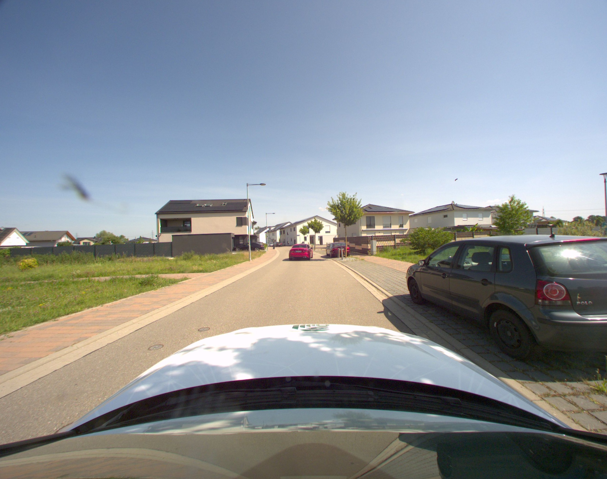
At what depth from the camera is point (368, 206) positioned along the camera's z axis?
42601 millimetres

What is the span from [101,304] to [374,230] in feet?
123

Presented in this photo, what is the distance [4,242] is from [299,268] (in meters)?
88.3

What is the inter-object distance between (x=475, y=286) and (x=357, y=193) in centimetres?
1667

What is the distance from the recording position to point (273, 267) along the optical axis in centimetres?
1368

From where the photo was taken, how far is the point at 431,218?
152 ft

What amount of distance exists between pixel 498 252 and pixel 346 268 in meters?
10.1

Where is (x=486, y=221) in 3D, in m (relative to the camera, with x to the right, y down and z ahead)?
(33.38, -3.08, 42.46)

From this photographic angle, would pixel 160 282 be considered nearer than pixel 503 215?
Yes

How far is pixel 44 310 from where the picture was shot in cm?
497

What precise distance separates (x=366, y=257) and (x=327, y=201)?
5756 millimetres

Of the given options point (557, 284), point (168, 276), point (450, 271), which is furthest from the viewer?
point (168, 276)

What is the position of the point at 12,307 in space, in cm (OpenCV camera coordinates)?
(-718, 166, 552)

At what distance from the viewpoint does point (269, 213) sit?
39320 millimetres

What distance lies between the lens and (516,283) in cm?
273

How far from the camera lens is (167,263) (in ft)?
50.7

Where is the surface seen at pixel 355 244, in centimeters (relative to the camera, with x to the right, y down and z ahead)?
(554, 72, 2655)

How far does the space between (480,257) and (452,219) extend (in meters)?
44.7

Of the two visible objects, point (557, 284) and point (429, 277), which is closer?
point (557, 284)

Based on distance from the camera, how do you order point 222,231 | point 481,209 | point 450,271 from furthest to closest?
1. point 481,209
2. point 222,231
3. point 450,271

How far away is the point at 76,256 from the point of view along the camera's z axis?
29.0 m

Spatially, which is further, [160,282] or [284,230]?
[284,230]

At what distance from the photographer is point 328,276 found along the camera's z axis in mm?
9902
